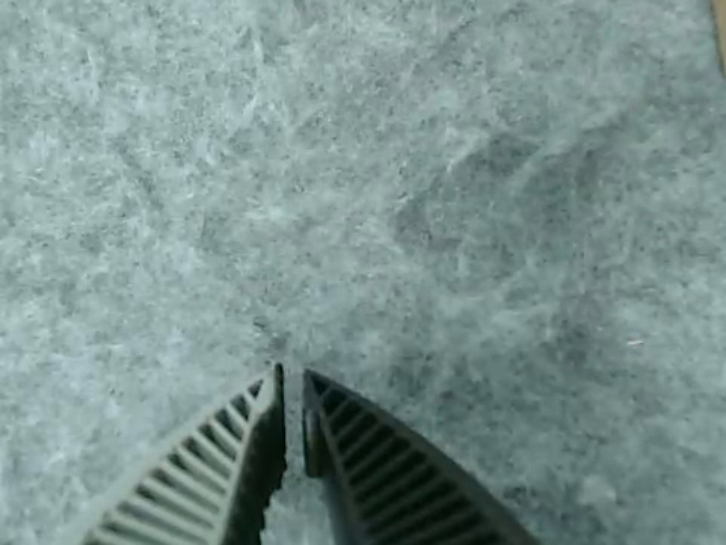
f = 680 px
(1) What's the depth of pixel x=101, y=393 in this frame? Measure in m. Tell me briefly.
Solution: It's 0.148 m away.
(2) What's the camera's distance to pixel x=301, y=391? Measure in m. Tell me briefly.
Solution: I'd estimate 0.146 m.
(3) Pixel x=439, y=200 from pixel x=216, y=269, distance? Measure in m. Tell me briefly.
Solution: Around 0.053 m.
